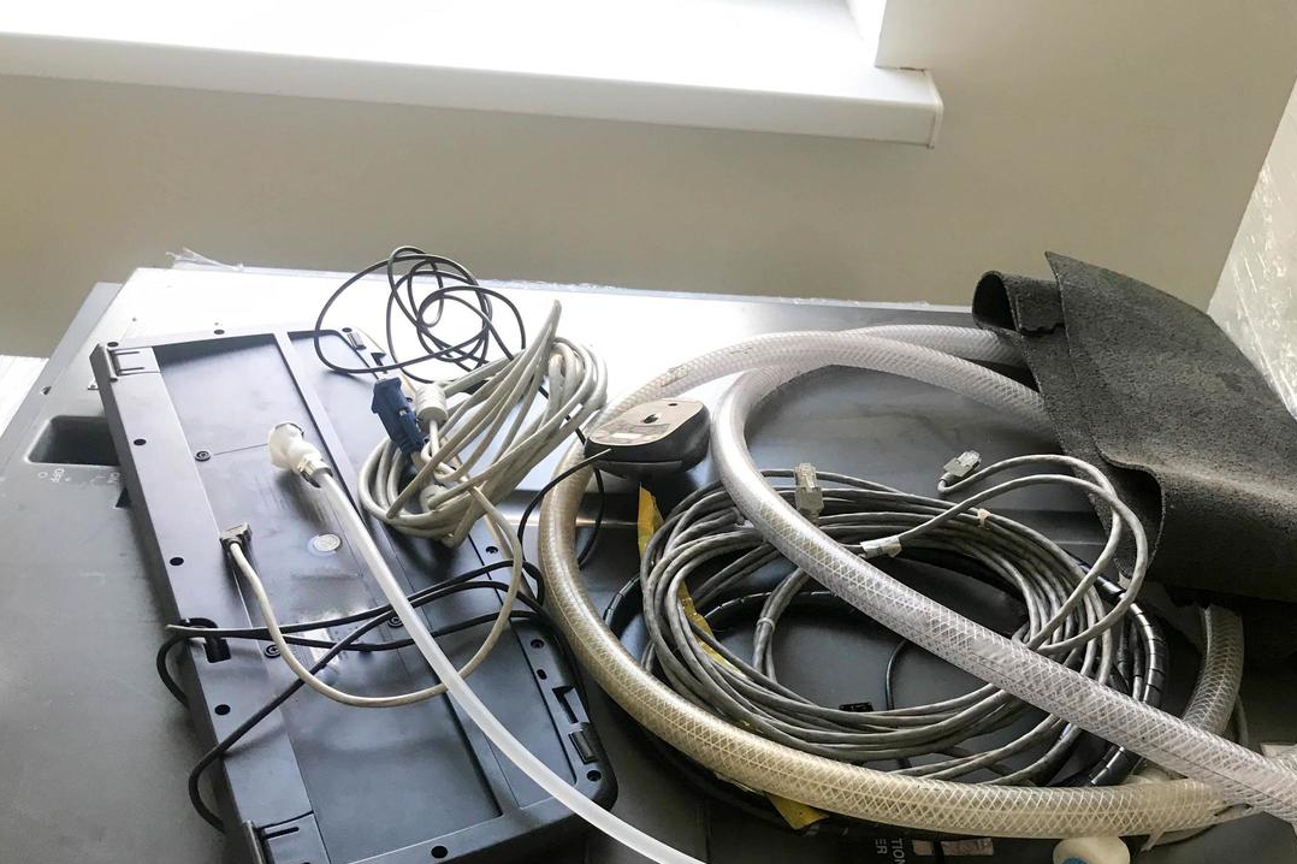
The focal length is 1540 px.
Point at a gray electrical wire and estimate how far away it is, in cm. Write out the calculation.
Position in the image: (919, 534)
Edges: (646, 615), (1142, 615)
Apparent size = 1142 - 646 = 496 px
True size ~ 30.8 cm
Depth = focal length * true size / apparent size = 1540 * 30.8 / 496 = 95.6 cm
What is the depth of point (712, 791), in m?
0.867
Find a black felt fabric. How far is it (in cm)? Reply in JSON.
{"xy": [1206, 460], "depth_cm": 100.4}
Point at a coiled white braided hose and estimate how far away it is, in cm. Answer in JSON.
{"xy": [935, 635], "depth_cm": 86.0}
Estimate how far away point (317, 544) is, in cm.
97.0
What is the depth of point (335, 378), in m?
1.129
